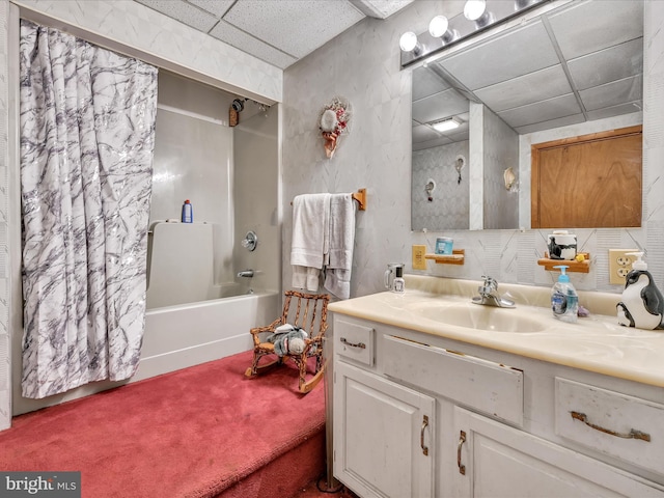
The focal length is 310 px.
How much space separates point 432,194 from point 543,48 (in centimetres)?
71

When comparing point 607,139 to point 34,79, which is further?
point 34,79

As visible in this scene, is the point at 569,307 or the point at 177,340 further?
the point at 177,340

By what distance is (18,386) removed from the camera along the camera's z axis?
1538mm

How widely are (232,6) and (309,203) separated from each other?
1230 millimetres

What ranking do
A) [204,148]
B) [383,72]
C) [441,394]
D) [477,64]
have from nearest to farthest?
[441,394]
[477,64]
[383,72]
[204,148]

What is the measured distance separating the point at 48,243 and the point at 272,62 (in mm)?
1912

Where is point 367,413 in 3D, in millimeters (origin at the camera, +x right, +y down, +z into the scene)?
(128, 586, 1110)

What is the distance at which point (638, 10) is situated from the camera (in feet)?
3.51

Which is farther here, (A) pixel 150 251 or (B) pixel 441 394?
(A) pixel 150 251

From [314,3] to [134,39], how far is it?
1.06 m

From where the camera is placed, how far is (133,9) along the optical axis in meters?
1.79

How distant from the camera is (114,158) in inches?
69.4

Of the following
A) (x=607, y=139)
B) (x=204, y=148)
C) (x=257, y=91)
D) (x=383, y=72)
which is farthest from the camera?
(x=204, y=148)

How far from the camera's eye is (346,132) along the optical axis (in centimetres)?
201

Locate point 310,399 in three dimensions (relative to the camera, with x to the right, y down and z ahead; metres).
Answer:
(-0.11, 0.80, 1.66)

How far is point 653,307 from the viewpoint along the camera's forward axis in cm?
91

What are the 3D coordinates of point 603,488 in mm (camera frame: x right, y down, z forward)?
(587, 517, 674)

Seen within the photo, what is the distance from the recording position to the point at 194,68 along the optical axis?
2.05 m

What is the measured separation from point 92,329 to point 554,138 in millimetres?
2404

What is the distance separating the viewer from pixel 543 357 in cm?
73

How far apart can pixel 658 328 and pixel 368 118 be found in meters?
1.59

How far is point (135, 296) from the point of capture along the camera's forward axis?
1.83 metres
